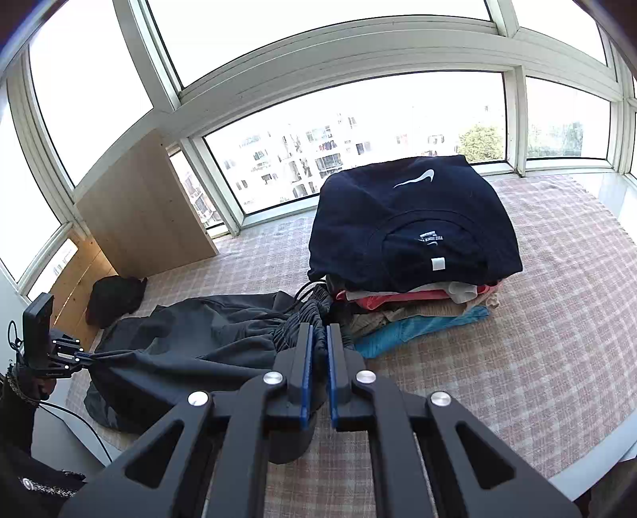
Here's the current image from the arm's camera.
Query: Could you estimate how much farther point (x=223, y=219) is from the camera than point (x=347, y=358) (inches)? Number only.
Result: 23.1
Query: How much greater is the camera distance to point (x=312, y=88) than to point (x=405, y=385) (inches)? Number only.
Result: 6.1
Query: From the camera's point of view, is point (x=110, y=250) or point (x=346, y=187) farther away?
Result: point (x=110, y=250)
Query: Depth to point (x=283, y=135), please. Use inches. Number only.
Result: 22.2
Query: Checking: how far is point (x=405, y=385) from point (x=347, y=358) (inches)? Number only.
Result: 10.1
